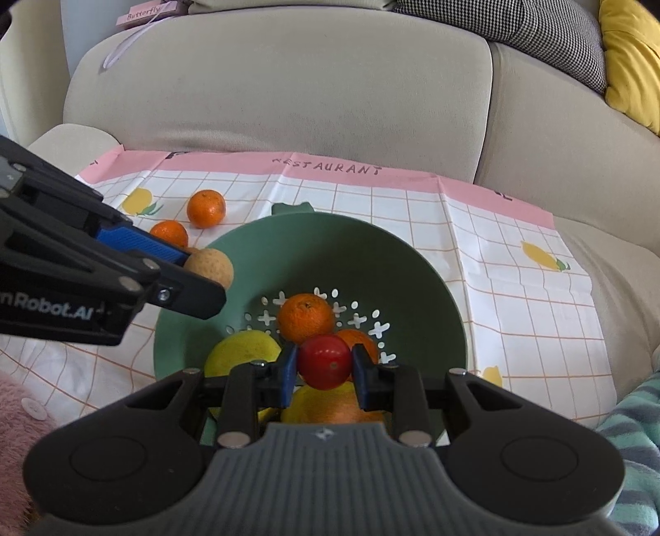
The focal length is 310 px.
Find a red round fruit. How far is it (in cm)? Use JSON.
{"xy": [324, 356], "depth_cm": 13.5}
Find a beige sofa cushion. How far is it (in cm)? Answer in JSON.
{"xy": [370, 86], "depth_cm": 43.9}
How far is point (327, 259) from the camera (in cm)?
26.0
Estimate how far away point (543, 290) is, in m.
0.312
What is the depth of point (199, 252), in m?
0.139
